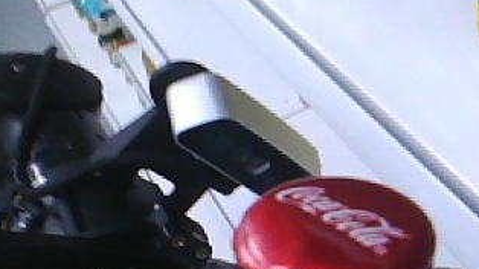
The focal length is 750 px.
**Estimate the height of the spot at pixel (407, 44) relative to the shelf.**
roughly 0.0 cm

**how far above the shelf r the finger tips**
roughly 15.7 cm

